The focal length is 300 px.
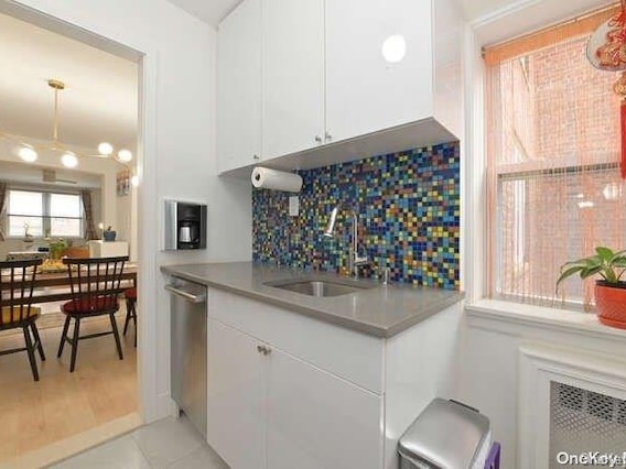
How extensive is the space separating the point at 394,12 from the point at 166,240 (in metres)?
1.56

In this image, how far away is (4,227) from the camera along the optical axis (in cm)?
693

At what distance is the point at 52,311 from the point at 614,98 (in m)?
5.65

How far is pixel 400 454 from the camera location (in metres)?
0.76

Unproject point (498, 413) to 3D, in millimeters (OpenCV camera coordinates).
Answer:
(733, 706, 1160)

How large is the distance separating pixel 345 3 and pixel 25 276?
2968mm

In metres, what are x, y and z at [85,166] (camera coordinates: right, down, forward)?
(-3.83, -1.14, 5.01)

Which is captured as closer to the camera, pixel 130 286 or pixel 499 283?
pixel 499 283

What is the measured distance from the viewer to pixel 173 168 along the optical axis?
70.0 inches

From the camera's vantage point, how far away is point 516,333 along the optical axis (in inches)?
44.3

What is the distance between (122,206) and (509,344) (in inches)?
236

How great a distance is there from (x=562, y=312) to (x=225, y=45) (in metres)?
2.22

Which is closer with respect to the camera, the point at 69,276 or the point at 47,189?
the point at 69,276

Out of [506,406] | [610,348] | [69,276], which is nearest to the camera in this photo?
[610,348]

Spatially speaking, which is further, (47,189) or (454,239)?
(47,189)

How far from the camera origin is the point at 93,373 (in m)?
2.26

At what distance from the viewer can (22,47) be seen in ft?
7.68

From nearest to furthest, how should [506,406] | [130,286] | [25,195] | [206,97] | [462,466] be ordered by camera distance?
[462,466]
[506,406]
[206,97]
[130,286]
[25,195]

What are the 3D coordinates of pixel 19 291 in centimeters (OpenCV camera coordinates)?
(-259, 50, 263)

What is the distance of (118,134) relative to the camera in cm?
435

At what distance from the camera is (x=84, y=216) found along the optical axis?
7659 millimetres

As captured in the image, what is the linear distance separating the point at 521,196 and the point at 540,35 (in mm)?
635

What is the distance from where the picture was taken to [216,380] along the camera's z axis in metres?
1.30
